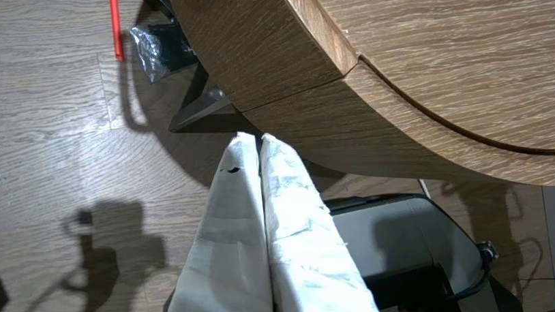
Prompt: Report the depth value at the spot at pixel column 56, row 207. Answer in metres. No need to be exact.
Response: about 0.71 metres

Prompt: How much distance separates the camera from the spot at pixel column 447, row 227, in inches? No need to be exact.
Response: about 27 inches

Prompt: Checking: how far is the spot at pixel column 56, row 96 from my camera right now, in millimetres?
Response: about 715 millimetres

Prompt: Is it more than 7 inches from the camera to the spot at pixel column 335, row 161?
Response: yes

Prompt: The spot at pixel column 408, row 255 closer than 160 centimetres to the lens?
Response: yes

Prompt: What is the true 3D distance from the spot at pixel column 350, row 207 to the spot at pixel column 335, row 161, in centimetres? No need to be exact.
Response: about 30 centimetres

